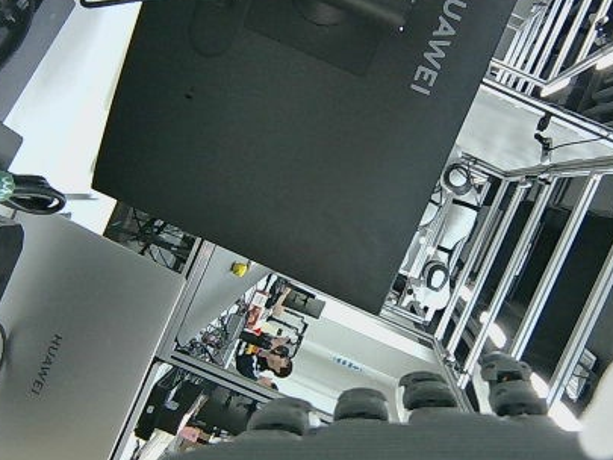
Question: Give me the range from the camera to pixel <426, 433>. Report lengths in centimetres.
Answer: about 11.6 cm

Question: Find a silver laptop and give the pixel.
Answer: <40, 363>

